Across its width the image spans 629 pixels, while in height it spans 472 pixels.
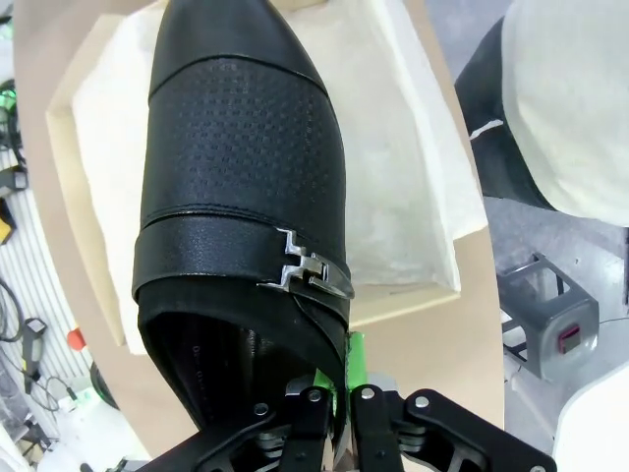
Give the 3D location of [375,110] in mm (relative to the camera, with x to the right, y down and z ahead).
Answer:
(58, -127, 316)

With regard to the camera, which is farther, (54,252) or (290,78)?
(54,252)

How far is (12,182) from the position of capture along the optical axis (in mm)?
510

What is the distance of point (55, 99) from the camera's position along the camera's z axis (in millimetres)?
341

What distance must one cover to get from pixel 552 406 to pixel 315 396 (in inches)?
76.15

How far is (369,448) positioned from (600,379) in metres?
0.596

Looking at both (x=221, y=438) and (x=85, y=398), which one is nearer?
(x=221, y=438)

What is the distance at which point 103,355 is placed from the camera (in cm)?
47.0

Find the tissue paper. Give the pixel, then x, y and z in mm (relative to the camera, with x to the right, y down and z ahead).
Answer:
(393, 197), at (72, -43, 315)

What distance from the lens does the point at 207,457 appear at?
77 millimetres

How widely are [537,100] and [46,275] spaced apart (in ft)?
2.934

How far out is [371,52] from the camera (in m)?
0.279

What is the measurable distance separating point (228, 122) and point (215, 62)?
29 mm

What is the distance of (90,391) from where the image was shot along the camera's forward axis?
1.979 ft

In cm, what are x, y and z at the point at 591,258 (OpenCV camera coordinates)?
(122.5, 5.7, 123.6)

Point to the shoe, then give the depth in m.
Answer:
(241, 197), 0.110 m

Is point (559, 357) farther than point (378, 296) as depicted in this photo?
Yes

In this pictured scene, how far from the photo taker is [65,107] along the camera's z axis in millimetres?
369

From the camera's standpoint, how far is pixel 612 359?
1311mm
